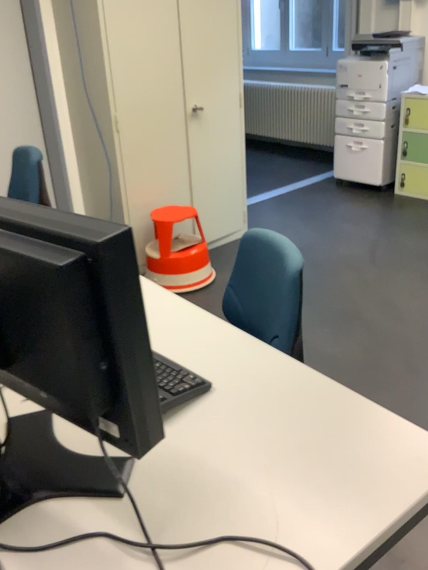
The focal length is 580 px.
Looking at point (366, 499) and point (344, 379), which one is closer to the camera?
point (366, 499)

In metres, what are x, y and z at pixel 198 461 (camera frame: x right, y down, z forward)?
(-0.03, 0.33, 1.09)

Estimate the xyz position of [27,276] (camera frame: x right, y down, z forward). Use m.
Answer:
(-0.25, -0.01, 0.79)

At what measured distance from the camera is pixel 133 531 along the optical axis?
95 centimetres

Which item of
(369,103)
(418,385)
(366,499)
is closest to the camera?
(366,499)

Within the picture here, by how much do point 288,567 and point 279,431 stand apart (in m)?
0.31

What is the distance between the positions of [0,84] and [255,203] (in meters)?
2.03

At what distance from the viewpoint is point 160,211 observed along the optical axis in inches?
133

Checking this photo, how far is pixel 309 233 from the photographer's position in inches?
161

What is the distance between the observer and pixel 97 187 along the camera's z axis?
360 cm

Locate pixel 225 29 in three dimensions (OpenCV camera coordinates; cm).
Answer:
(7, -157, 354)

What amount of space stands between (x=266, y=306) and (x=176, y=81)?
6.98ft

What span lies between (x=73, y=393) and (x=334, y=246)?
10.5 feet

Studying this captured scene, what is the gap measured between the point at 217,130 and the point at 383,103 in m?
1.63

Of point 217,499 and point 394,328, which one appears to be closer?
point 217,499

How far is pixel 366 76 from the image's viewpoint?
4.65 metres

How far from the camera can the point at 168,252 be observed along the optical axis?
3.42 metres

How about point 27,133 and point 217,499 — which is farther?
point 27,133

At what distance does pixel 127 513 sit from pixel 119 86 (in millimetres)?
2684

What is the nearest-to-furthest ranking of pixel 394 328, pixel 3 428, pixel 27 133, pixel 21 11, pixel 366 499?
pixel 366 499 → pixel 3 428 → pixel 394 328 → pixel 21 11 → pixel 27 133

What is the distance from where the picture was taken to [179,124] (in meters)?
3.51

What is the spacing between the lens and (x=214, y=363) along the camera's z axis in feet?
4.53

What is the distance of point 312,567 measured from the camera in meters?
0.88
